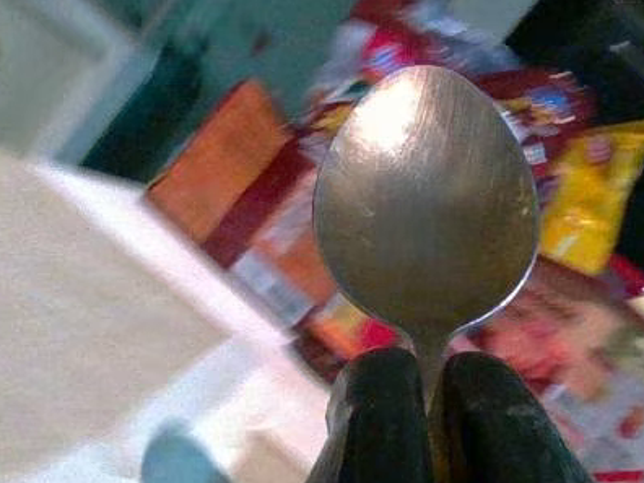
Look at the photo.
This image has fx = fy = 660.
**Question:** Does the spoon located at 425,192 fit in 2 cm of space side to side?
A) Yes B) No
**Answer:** B

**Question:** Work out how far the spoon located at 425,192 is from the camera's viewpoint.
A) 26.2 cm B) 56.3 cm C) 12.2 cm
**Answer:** C

